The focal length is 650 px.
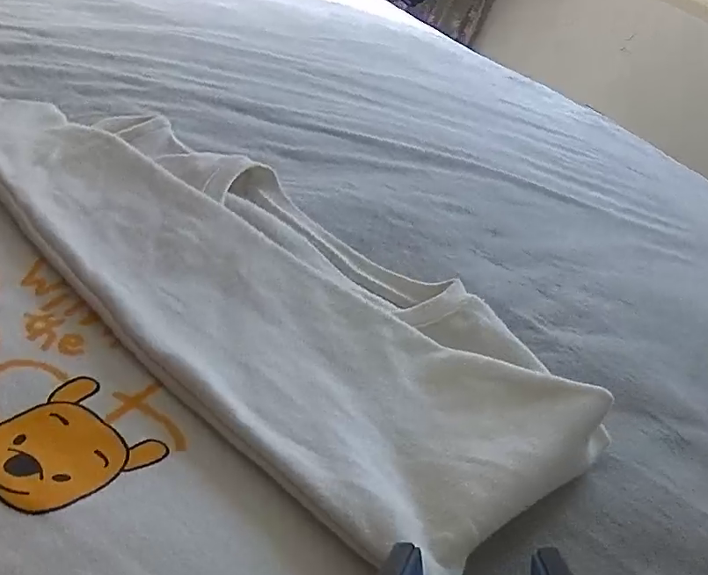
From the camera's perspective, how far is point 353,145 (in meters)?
0.538

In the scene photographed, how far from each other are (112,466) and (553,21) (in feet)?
8.549

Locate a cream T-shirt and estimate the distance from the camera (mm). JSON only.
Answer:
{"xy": [314, 345], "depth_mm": 257}

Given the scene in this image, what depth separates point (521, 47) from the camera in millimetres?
2485

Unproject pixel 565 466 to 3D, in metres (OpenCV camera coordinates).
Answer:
(0.078, 0.066, 0.228)

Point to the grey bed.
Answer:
[647,240]

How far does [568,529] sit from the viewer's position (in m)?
0.218

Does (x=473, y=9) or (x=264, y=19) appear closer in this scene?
(x=264, y=19)

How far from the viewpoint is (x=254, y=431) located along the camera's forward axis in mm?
204

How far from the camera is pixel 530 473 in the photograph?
0.712 feet

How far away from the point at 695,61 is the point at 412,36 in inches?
53.02

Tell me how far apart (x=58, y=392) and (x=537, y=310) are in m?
0.268

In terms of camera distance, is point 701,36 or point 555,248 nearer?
point 555,248

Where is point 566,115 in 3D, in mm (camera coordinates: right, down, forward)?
(379, -330, 1146)

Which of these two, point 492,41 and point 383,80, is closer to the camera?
point 383,80

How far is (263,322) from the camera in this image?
0.855 ft

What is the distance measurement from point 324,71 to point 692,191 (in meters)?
0.641

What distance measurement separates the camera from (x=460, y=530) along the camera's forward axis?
19.0cm

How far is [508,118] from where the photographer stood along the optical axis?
87.4 centimetres
